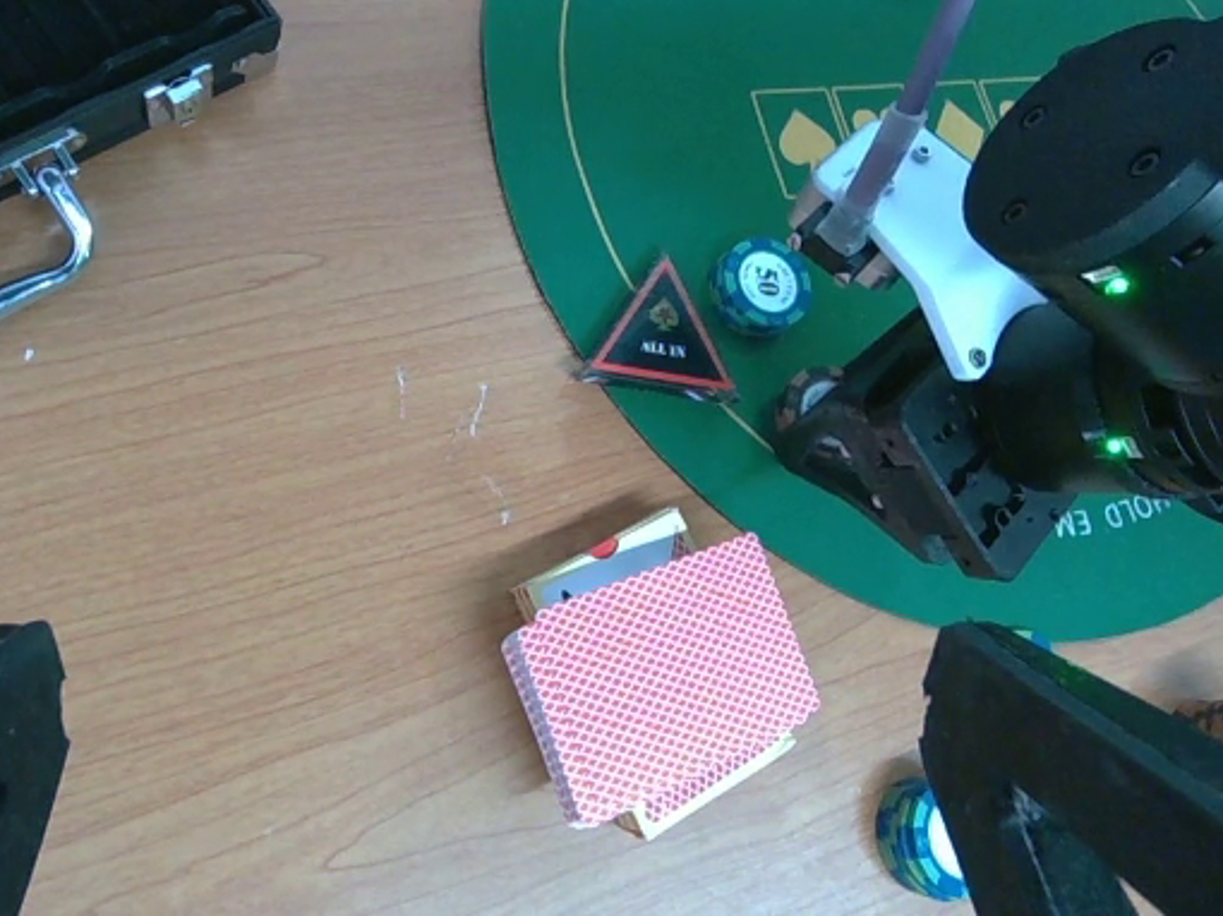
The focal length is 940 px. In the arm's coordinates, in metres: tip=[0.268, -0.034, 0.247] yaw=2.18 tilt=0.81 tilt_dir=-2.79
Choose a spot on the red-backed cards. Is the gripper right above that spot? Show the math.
Red-backed cards: pixel (660, 675)
Going straight down, the gripper lands at: (311, 676)
Gap right in the picture ≈ 0.111 m
Gap up in the picture ≈ 0.000 m
Picture right, in the arm's axes = (cos(yaw), sin(yaw)) = (cos(2.18), sin(2.18)) = (-0.572, 0.820)
Picture up, in the arm's axes = (-sin(yaw), cos(yaw)) = (-0.820, -0.572)
Move = gap right * picture right + gap up * picture up = 0.111 * (-0.572, 0.820) + 0.000 * (-0.820, -0.572) = (-0.063, 0.091) m
Goal = tip + move = (0.268, -0.034) + (-0.063, 0.091) = (0.205, 0.057) m
Length of the move = sqrt((-0.063)^2 + 0.091^2) = 0.111 m
Lined up (within 0.02 m)? 0.111 >= 0.02, so no
